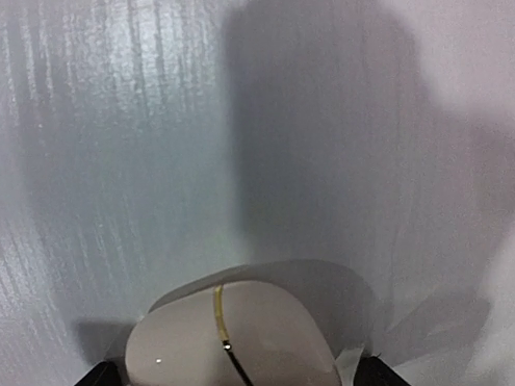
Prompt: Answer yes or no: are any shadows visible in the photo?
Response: Yes, there are shadows.

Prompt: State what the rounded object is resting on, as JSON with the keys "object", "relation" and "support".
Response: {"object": "rounded pale object", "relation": "on", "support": "pale, shiny surface"}

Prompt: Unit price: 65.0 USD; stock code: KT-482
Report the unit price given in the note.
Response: The unit price is 65.0 USD.

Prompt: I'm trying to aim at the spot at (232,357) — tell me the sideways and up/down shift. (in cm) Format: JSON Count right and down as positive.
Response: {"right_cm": -0.2, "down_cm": -3.0}

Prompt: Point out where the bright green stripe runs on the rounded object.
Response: The stripe is gold and black, not green.

